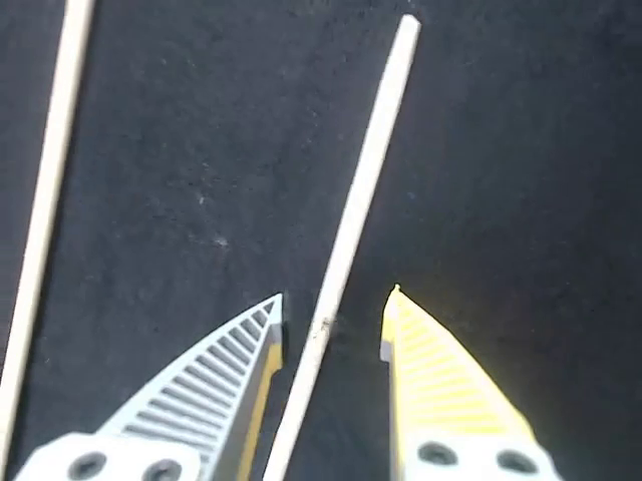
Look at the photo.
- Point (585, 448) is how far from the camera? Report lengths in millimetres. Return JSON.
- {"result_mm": 155}
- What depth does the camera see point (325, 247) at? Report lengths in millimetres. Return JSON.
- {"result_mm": 154}
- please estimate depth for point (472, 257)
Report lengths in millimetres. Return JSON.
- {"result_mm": 150}
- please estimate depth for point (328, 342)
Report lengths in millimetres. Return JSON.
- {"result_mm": 158}
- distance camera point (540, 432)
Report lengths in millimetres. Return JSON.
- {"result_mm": 156}
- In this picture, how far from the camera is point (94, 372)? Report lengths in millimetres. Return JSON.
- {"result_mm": 166}
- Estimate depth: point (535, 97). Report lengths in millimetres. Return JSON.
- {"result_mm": 143}
